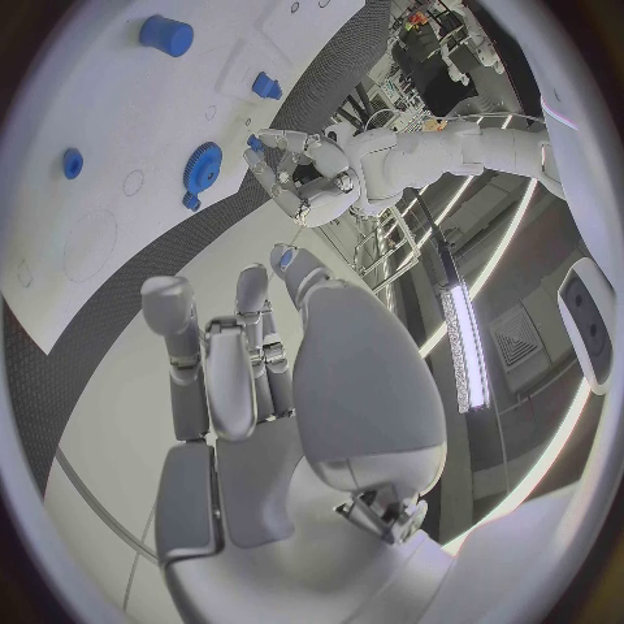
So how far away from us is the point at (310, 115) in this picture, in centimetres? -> 34.5 centimetres
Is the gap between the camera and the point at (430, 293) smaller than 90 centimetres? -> no
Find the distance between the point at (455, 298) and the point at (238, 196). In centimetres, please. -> 75.1 centimetres
